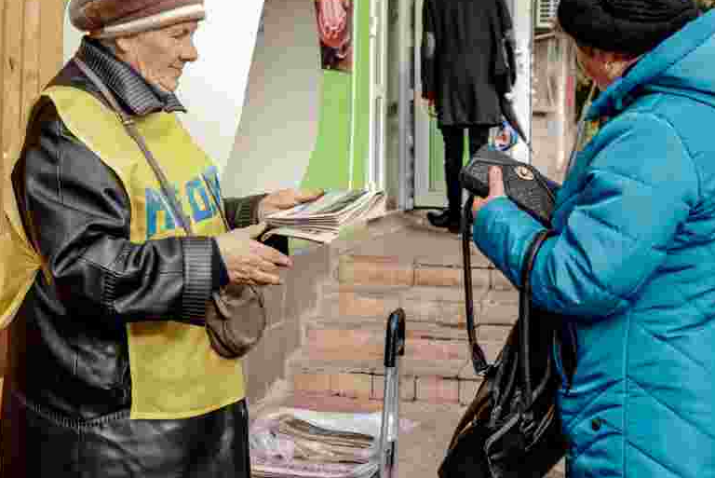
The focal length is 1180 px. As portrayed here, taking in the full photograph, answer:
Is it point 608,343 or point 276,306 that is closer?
point 608,343

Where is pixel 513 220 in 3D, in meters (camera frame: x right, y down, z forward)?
(0.30, -0.04, 2.28)

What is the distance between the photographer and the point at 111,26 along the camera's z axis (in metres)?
2.18

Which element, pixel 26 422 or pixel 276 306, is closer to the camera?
pixel 26 422

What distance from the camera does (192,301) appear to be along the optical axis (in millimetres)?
2035

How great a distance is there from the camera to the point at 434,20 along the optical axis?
27.2 ft

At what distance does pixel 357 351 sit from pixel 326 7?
6.90ft

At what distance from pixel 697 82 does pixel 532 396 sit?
2.27ft

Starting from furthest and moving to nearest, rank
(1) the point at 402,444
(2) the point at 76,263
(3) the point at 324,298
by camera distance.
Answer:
(3) the point at 324,298, (1) the point at 402,444, (2) the point at 76,263

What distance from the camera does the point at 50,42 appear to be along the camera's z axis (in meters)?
3.29

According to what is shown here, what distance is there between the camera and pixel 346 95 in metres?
8.06

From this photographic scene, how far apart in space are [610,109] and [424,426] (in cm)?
371

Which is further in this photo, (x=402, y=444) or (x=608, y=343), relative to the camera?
(x=402, y=444)

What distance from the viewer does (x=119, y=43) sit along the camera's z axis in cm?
222

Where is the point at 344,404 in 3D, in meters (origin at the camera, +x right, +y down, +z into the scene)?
(-0.07, 0.83, 5.89)

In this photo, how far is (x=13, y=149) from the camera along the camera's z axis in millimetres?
3023

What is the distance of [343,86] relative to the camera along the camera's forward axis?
788cm

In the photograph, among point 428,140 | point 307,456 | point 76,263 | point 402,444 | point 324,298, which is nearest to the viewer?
point 76,263

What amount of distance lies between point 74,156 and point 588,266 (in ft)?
3.02

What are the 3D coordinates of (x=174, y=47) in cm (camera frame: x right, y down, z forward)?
(-35, -36, 225)

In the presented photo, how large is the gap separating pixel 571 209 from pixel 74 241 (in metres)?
0.92

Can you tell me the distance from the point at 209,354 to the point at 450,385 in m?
3.98

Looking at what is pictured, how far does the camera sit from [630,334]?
7.06 ft
